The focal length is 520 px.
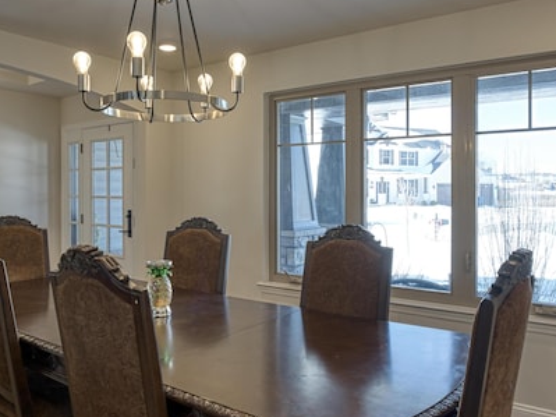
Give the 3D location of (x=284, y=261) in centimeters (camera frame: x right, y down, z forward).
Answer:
(5, 43, 418)

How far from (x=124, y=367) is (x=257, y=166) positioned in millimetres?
2933

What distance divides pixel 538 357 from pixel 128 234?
3.47m

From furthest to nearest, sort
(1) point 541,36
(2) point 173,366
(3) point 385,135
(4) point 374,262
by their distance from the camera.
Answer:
1. (3) point 385,135
2. (1) point 541,36
3. (4) point 374,262
4. (2) point 173,366

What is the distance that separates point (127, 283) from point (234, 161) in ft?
9.93

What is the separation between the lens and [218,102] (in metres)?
2.33

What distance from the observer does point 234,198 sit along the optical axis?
434 centimetres

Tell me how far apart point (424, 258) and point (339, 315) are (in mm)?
1304

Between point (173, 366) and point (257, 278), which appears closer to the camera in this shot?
point (173, 366)

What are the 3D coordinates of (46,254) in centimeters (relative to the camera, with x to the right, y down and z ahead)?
(-155, 31, 341)

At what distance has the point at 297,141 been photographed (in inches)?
162

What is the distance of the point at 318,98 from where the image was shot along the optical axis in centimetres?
401

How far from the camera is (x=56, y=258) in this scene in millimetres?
5837

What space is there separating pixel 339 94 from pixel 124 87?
69.9 inches

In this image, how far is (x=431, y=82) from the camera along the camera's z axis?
11.4 ft

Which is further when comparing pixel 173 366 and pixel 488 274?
pixel 488 274

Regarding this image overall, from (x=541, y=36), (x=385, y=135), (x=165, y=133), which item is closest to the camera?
(x=541, y=36)

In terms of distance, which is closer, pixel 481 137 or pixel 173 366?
pixel 173 366

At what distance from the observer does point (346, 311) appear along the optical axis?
2.52 meters

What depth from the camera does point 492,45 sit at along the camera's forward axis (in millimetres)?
3156

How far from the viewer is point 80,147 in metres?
5.49

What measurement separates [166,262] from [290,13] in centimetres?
182

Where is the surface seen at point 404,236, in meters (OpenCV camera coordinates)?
(0.88, 0.20, 3.59)
